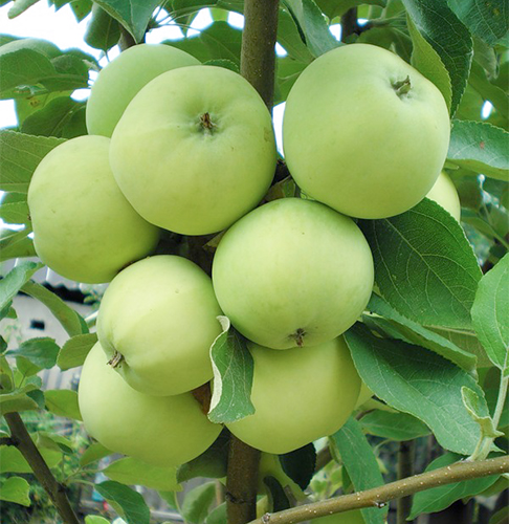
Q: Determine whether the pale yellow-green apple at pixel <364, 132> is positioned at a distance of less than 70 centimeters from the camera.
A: yes
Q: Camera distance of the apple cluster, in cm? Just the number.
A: 44.2
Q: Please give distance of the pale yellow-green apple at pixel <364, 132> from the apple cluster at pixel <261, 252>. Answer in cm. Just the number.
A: 6.5
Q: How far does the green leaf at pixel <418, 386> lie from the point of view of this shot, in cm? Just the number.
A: 48.8
